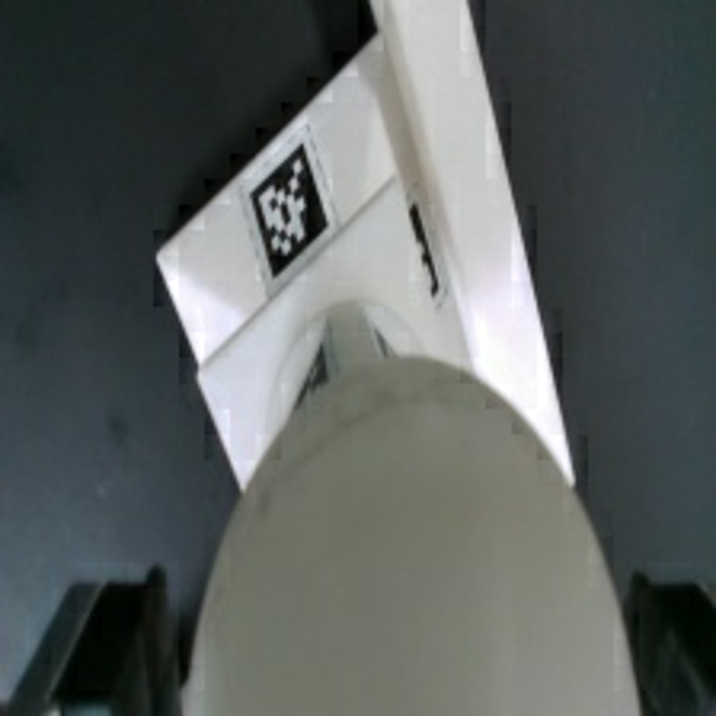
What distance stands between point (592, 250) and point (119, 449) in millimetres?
185

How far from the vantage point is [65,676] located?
0.07 meters

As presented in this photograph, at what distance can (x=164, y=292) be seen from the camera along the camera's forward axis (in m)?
0.18

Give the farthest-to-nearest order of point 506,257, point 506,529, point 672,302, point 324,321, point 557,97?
point 672,302
point 557,97
point 506,257
point 324,321
point 506,529

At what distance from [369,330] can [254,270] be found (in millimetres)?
64

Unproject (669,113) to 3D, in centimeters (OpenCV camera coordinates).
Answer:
(12.0, -5.2, 19.8)

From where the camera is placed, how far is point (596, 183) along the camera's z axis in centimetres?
19.7

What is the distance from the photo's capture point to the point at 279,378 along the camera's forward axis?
0.402 ft

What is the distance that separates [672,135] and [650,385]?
5.8cm

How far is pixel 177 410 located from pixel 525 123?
142mm

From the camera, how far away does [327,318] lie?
117mm

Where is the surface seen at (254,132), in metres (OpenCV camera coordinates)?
(-0.037, -0.042, 0.174)

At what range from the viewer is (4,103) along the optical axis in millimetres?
160

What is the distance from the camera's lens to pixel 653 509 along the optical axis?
0.744ft

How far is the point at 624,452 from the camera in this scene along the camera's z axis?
21.9cm

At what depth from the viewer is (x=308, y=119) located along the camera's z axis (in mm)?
166

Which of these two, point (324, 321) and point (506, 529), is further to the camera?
point (324, 321)

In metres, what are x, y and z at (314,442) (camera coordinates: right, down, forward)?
(-0.006, 0.006, 0.062)

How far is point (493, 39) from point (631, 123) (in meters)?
0.06

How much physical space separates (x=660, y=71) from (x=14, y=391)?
0.803ft

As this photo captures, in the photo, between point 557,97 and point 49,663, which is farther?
point 557,97

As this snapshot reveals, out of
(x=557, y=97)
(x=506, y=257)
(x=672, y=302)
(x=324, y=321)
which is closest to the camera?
(x=324, y=321)

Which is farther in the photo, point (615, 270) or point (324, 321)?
point (615, 270)
